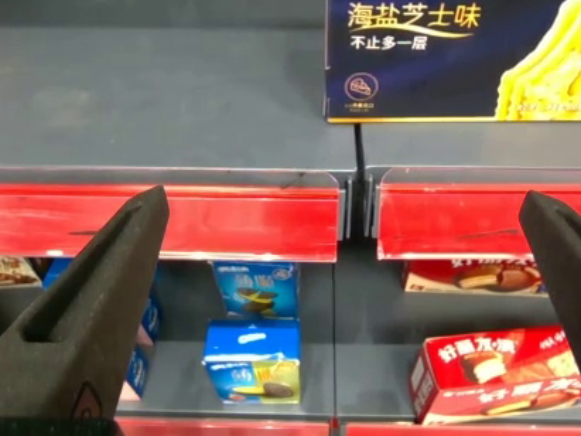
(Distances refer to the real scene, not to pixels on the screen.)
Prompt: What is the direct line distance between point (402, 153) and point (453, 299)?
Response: 43.2 cm

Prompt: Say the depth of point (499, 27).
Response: 20.3 cm

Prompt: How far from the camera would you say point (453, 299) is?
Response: 60.7 cm

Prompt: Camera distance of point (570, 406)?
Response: 50.3 cm

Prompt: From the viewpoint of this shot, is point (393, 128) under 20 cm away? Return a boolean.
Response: false

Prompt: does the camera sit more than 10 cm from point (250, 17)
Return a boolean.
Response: true

